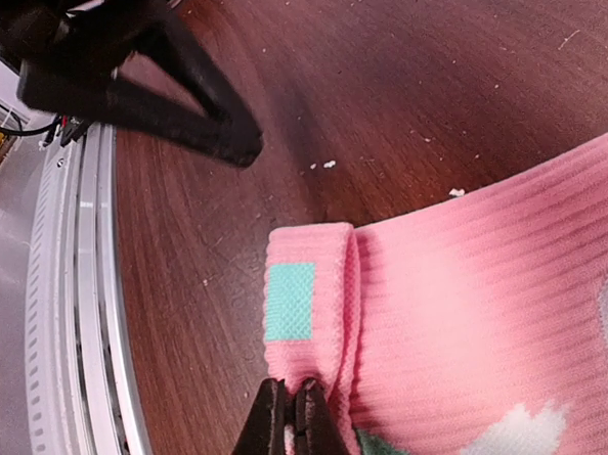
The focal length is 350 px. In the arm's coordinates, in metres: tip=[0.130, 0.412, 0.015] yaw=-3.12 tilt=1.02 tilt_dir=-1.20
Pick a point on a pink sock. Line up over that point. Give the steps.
Pink sock: at (445, 322)
Spot straight below the gripper: (304, 392)
Offset right in the image: about 0.045 m
Offset up in the image: about 0.016 m
Image right, in the arm's axes = (cos(yaw), sin(yaw)) = (cos(-3.12), sin(-3.12)) = (-1.000, -0.022)
Image up, in the arm's axes = (-sin(yaw), cos(yaw)) = (0.022, -1.000)
Move = offset right * image right + offset up * image up = 0.045 * (-1.000, -0.022) + 0.016 * (0.022, -1.000) = (-0.045, -0.017) m
Target = tip + move = (0.130, 0.412) + (-0.045, -0.017) = (0.085, 0.395) m
Length of the move = sqrt((-0.045)^2 + (-0.017)^2) = 0.048 m
Lined up before moving (within 0.02 m)? 0.048 >= 0.02, so no
